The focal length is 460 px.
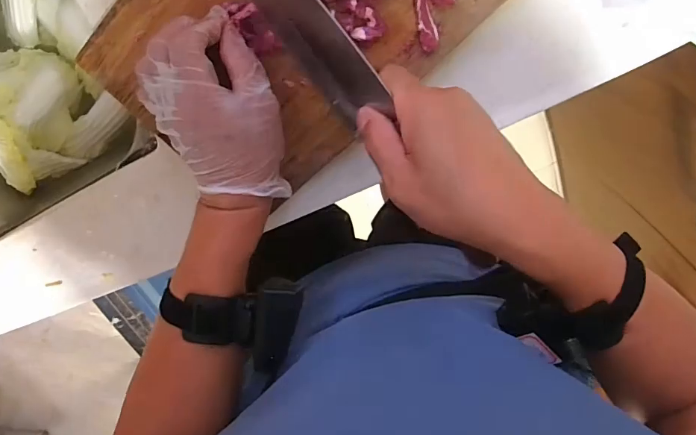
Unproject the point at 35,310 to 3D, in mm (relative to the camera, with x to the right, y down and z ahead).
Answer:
(-372, 120, 456)

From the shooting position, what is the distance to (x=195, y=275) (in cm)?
31.4

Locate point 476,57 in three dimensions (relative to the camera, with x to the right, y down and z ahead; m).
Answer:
(0.111, -0.129, 0.357)

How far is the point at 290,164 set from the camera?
38.1 cm

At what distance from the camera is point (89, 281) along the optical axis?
1.436 feet

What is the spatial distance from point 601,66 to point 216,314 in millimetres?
394

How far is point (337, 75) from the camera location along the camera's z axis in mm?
305

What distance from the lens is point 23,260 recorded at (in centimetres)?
42.3

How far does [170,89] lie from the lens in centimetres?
27.7

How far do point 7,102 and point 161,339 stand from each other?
0.349 meters

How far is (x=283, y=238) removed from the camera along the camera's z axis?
2.136ft

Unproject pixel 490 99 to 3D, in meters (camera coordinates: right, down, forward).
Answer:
(0.125, -0.099, 0.376)

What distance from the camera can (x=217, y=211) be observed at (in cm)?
31.7

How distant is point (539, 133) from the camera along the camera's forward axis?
1.303 m
